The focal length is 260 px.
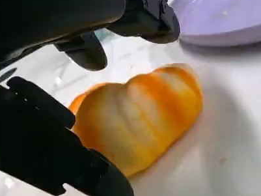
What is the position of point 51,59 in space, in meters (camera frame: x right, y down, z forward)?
(-0.154, -0.076, 0.498)

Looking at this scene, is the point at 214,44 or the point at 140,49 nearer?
the point at 214,44

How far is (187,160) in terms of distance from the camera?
156 mm

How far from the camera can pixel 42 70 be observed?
0.471m

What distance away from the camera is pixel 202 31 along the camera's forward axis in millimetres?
260

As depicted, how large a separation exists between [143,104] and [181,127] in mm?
31

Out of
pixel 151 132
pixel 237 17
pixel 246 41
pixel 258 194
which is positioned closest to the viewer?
pixel 258 194

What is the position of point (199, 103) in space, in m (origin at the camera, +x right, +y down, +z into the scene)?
(0.045, 0.003, 0.168)

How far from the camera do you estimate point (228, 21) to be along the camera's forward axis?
251 millimetres

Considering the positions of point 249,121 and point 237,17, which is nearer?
point 249,121

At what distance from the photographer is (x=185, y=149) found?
0.164 meters

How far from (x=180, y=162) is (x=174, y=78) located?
0.052 metres

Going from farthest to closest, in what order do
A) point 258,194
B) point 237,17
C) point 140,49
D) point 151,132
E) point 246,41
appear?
point 140,49 > point 237,17 > point 246,41 > point 151,132 > point 258,194

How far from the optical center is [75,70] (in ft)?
1.245

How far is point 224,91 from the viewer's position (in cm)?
18.6

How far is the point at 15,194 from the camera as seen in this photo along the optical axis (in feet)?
0.719

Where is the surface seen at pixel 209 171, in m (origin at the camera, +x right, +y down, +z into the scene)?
(0.044, 0.040, 0.143)

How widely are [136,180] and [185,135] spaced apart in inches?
1.72

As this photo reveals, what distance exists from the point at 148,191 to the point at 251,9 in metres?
0.199

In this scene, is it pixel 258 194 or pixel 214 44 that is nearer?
pixel 258 194

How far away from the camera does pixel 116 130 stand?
0.144 m

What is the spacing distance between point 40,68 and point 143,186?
39.7 cm

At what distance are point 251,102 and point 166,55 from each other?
0.404 ft
